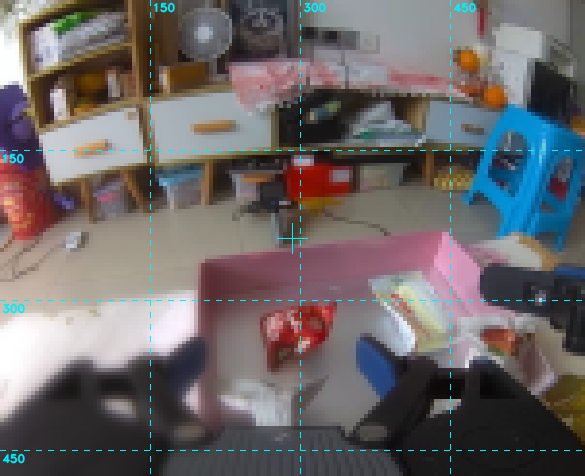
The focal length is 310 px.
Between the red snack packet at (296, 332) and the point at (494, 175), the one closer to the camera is the red snack packet at (296, 332).
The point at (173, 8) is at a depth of seven hundred ninety-three millimetres.
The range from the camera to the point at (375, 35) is one thousand thirty-nine millimetres.
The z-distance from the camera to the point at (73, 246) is eight hundred sixty-one millimetres.
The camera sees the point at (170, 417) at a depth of sixty-one millimetres.
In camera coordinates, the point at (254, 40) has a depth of nine hundred sixty-three millimetres.
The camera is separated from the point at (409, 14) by nine hundred eighty-four millimetres.
